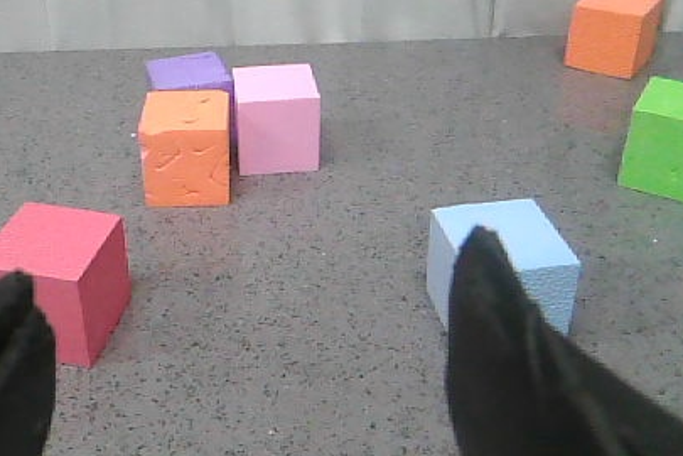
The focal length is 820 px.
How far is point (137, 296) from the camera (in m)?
0.501
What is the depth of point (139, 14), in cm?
82.2
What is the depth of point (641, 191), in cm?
58.3
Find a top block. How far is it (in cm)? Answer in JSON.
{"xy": [616, 19], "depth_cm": 72.0}
